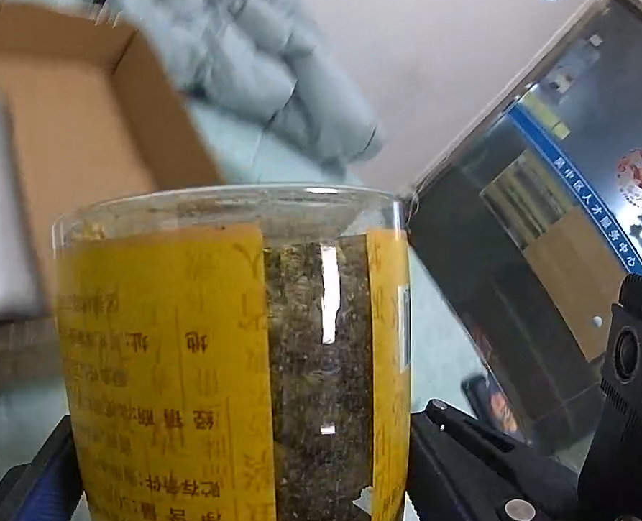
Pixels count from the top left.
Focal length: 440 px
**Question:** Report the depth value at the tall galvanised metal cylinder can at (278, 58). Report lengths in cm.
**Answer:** This photo doesn't show any tall galvanised metal cylinder can.

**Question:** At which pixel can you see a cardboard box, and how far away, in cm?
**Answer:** (115, 88), 41.6 cm

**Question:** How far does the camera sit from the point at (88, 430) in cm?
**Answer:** ~7.6 cm

